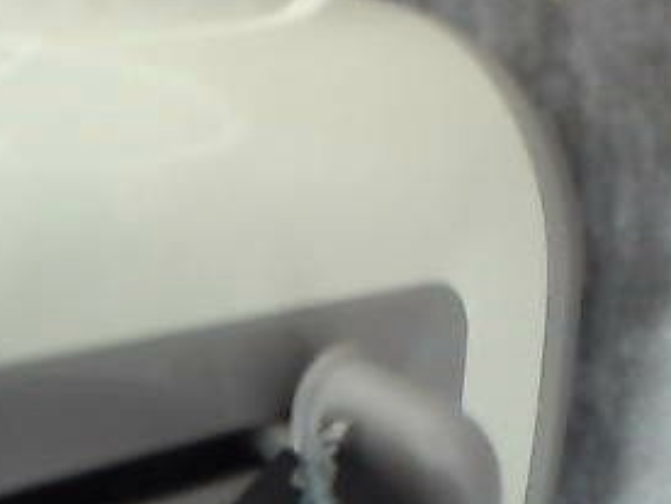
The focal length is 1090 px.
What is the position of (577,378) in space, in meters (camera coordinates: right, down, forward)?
(0.045, 0.023, 0.202)

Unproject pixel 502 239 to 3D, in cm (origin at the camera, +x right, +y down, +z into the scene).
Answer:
(2.5, -0.2, 16.7)

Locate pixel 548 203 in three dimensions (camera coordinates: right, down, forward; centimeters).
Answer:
(3.4, -0.8, 17.7)

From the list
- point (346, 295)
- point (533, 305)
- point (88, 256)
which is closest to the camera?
point (88, 256)

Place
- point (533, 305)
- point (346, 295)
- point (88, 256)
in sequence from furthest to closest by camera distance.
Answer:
point (533, 305)
point (346, 295)
point (88, 256)

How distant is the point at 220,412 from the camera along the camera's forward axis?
135mm

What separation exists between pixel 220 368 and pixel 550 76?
0.314ft

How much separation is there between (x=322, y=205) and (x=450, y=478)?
40 mm

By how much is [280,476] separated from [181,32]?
68mm

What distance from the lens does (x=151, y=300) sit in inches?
5.00

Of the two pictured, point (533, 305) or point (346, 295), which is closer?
point (346, 295)

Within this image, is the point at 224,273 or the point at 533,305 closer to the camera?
the point at 224,273

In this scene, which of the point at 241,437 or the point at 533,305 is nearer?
the point at 241,437

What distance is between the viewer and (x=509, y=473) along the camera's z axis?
177 mm

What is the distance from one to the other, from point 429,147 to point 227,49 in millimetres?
33

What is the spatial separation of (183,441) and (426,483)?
0.03 metres

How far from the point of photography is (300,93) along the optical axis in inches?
6.06

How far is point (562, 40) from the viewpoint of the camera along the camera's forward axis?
0.20 metres

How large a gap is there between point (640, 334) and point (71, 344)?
108mm

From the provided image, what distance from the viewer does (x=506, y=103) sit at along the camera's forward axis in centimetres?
18.0

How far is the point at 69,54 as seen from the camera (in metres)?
0.14

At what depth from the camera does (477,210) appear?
165 mm

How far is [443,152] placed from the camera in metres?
0.16
